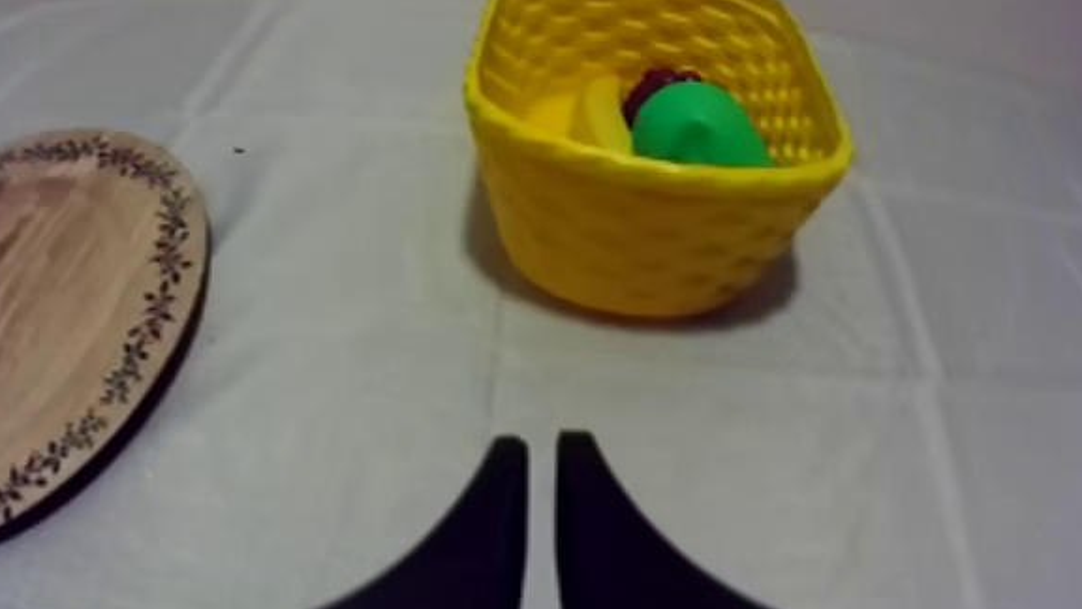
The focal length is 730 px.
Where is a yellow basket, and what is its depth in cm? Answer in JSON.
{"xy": [645, 235], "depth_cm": 30.7}
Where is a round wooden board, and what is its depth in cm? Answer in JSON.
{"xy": [61, 222], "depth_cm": 36.4}
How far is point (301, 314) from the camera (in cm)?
34.4
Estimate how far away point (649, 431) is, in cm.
32.1
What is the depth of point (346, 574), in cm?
26.1
